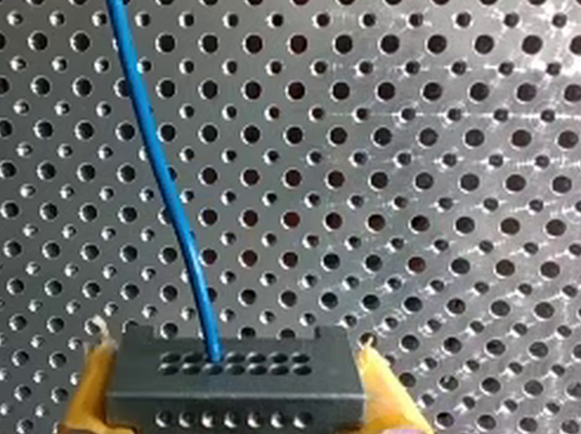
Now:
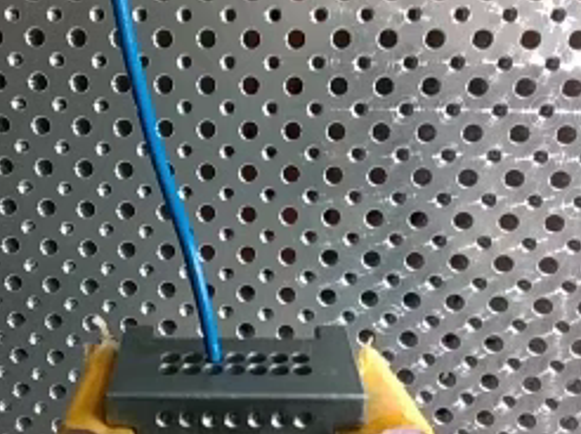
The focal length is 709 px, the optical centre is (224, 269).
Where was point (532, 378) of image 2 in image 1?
[534, 382]
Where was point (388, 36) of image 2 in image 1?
[390, 41]
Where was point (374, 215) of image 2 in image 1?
[375, 220]
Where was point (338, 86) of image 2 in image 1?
[341, 90]
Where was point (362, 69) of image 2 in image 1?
[364, 74]
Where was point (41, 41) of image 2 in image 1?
[44, 45]
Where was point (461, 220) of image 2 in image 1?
[463, 225]
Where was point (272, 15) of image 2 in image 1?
[275, 20]
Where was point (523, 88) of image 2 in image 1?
[524, 93]
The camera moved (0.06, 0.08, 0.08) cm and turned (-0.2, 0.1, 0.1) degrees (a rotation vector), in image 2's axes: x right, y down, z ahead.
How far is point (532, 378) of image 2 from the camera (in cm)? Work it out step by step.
In image 1: (534, 382)
Lens distortion: small
Without the rotation = (534, 382) rotated by (0.2, -0.1, -0.1) degrees = (533, 379)
Shift in x = 533 − 532 = 1 px, too small to triangulate
Depth by eye ≈ 35.2 cm
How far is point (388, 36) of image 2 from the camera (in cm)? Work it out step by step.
In image 1: (390, 41)
Lens distortion: small
Without the rotation = (390, 41) rotated by (0.2, -0.1, -0.1) degrees = (388, 38)
Shift in y = 38 − 36 = 2 px, too small to triangulate
Depth by eye ≈ 31.5 cm
